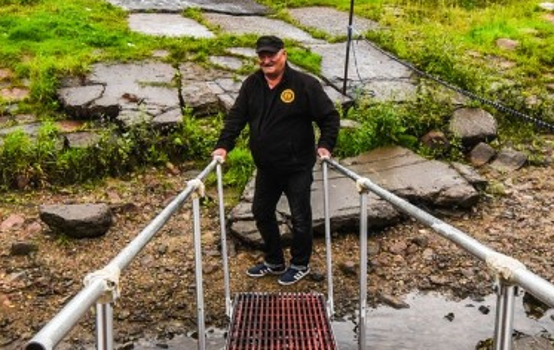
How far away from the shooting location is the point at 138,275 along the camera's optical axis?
4.95 meters

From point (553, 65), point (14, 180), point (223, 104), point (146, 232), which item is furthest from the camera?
point (553, 65)

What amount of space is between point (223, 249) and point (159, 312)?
2.50ft

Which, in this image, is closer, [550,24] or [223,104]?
[223,104]

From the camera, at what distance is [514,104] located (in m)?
7.66

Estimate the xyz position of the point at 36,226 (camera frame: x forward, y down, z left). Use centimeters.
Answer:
(543, 47, 218)

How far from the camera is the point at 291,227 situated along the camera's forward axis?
5331 mm

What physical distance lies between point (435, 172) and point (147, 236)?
4529 mm

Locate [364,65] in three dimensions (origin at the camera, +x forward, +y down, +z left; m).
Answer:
(8.83, -1.54, -1.23)

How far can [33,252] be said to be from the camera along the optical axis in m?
5.09

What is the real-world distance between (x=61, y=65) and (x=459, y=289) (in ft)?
18.6

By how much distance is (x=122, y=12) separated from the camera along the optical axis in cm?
1128

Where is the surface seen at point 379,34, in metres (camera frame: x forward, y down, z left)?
(10.05, -2.24, -1.64)

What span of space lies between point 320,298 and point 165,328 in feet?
3.73

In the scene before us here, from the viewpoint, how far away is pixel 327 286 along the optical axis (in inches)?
182

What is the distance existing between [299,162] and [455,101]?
3.57m

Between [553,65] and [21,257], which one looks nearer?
[21,257]

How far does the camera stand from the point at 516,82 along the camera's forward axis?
8.28 meters

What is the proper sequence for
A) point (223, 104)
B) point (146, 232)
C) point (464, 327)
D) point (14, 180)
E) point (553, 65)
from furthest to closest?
point (553, 65), point (223, 104), point (14, 180), point (464, 327), point (146, 232)

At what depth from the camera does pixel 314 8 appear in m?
12.4

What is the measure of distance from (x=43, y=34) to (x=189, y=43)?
2.22 meters

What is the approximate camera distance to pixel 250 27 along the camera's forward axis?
35.5 feet

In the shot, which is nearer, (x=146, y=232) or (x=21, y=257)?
(x=146, y=232)
